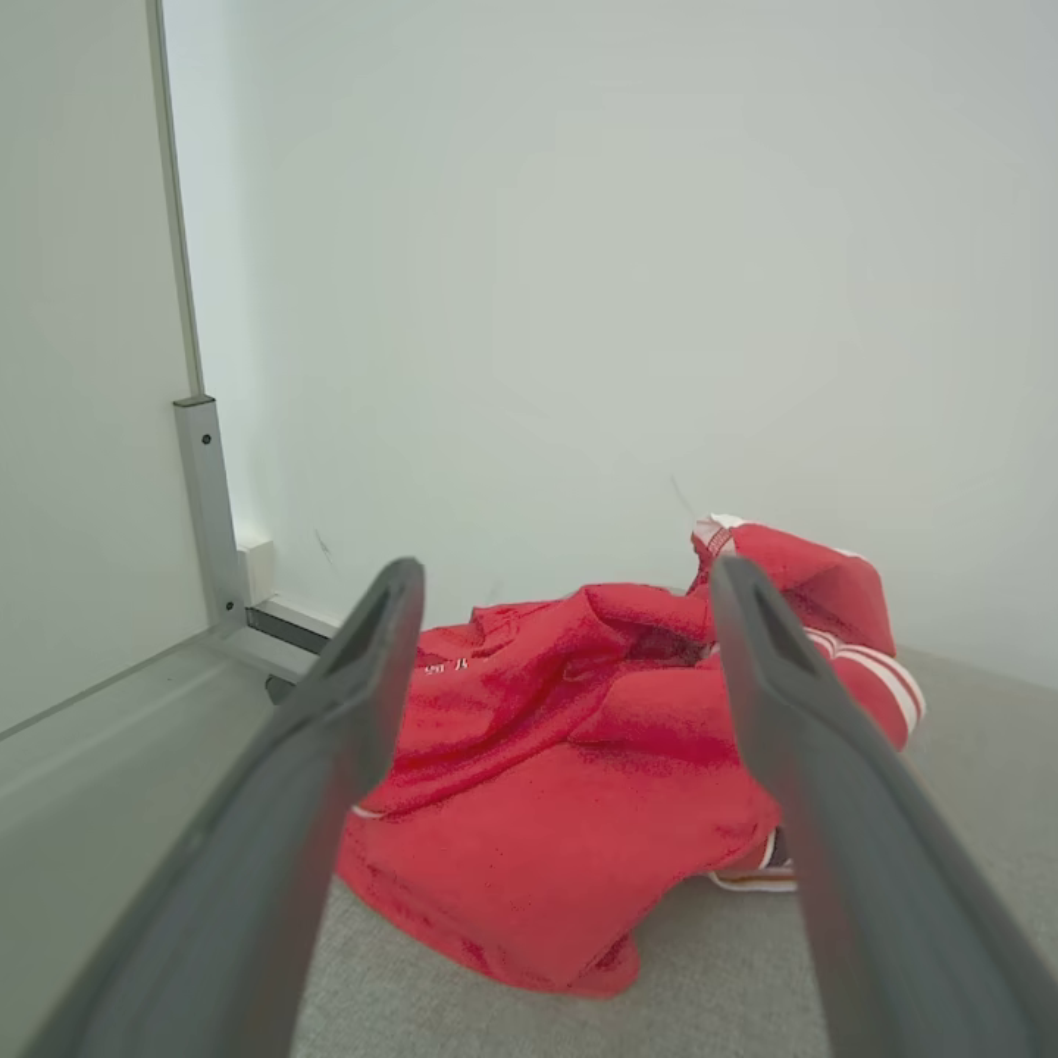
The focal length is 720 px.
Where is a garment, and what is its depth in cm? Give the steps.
Location: (572, 795)
Endpoints: (396, 923), (825, 548)
Span in the image = √((825 − 396)² + (923 − 548)²) = 570 px
Real span ≈ 22.6 cm
Depth = focal length × real span ÷ span in the image = 720 × 22.6 ÷ 570 = 28.5 cm
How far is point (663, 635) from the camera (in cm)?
30.4
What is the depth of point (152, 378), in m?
0.790
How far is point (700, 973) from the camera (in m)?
0.262
